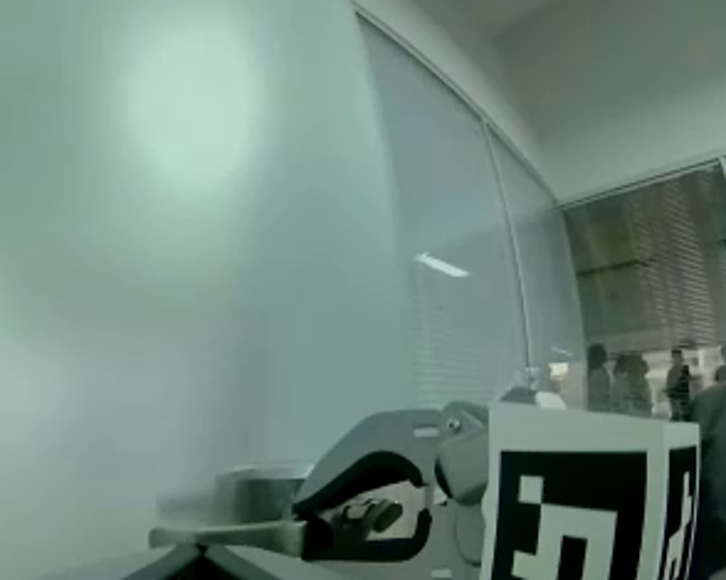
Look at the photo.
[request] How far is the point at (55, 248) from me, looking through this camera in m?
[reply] 0.369 meters
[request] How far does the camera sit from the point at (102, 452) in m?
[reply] 0.347 meters
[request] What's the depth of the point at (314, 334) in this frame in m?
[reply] 0.658 meters
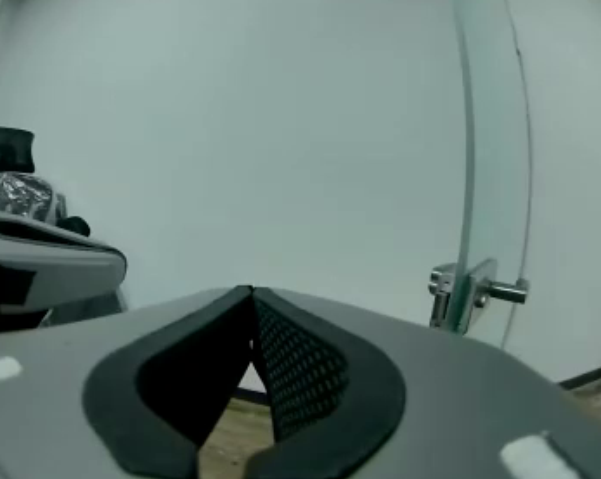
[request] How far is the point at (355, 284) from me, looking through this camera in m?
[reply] 1.135 meters
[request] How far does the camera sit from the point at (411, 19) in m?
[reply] 0.890 meters
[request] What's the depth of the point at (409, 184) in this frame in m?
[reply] 1.045 meters
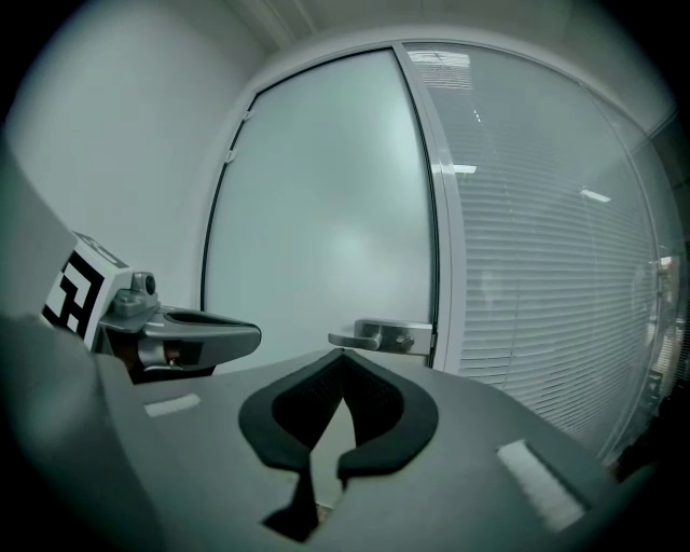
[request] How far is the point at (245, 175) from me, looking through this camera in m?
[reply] 0.532 meters
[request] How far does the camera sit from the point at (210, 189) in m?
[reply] 0.578 meters
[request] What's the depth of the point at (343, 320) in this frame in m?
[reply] 0.376 meters
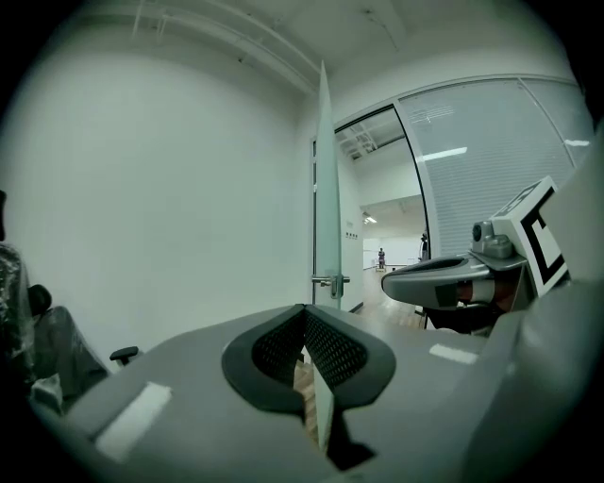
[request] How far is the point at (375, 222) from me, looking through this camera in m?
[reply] 3.386 meters
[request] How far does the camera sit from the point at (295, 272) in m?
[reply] 1.266 meters
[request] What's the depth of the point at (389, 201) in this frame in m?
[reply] 2.223 meters
